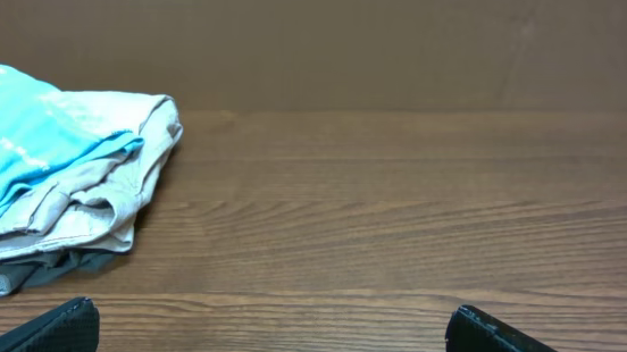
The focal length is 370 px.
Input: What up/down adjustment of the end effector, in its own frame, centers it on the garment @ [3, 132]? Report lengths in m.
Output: Move 0.027 m down.
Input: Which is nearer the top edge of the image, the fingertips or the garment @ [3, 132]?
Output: The garment @ [3, 132] is nearer the top of the image than the fingertips.
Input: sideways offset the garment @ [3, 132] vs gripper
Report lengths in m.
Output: That's 0.245 m left.
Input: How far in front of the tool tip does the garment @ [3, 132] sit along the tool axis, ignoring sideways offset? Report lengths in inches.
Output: 9.7 in ahead.
